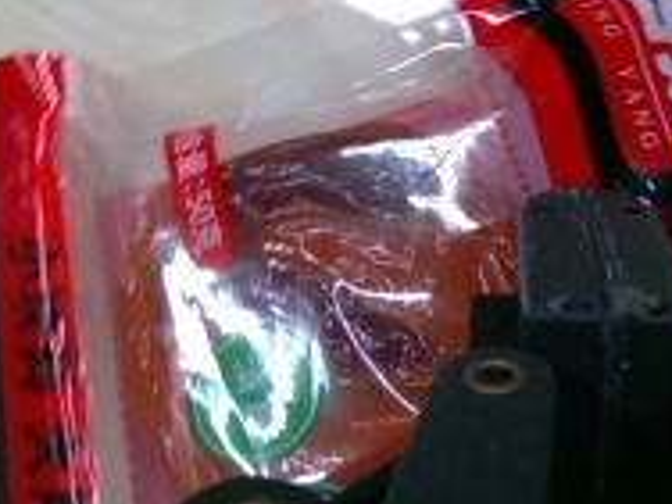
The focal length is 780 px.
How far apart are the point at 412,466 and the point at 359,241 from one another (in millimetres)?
55

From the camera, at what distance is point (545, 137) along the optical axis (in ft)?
0.38

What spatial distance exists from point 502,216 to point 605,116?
0.03 metres

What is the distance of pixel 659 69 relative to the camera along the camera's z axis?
0.13 m

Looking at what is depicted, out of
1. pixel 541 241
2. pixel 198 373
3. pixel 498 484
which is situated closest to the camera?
pixel 498 484

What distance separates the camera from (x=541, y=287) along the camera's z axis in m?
0.08

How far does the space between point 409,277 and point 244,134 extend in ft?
0.14

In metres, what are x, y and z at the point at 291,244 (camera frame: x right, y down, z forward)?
(-0.006, -0.001, 0.113)

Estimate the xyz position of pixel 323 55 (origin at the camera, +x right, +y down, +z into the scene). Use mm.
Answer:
(-2, -37, 149)

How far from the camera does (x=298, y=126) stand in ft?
0.43

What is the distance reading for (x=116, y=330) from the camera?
111 mm

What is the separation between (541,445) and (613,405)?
0.02 metres

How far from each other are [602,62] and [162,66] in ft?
0.28

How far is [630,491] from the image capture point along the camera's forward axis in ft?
0.24

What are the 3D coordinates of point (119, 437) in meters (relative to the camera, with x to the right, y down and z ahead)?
(-0.025, 0.022, 0.104)

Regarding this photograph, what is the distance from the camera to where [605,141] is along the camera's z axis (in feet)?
0.37

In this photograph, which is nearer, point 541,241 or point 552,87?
point 541,241

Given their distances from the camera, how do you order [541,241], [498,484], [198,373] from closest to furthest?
[498,484], [541,241], [198,373]

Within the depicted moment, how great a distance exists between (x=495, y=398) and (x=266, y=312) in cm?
4.8

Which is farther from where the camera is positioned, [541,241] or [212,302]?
[212,302]

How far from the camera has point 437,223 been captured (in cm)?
10.9

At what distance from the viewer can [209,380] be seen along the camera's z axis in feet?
0.35
